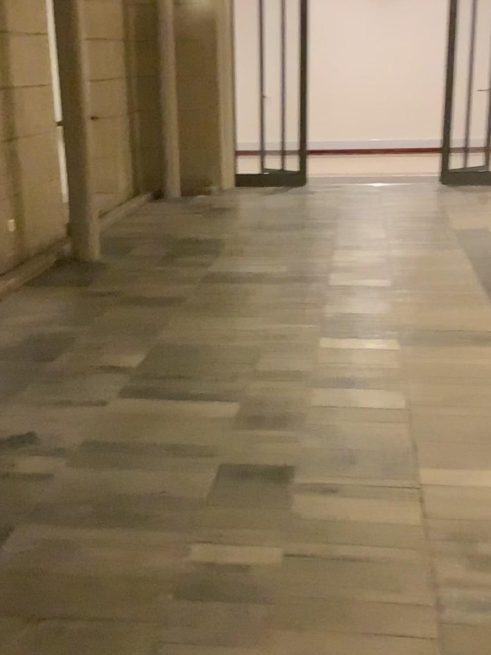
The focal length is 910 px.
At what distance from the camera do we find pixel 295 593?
104 inches

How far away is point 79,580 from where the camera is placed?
8.89ft

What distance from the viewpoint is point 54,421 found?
392 centimetres

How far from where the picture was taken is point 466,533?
117 inches

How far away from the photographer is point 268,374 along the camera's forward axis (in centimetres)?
449

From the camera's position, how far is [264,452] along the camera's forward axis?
361 centimetres

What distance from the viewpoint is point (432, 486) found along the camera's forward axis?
10.9 ft

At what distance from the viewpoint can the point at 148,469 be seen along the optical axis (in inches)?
136

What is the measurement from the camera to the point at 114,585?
2.69 m
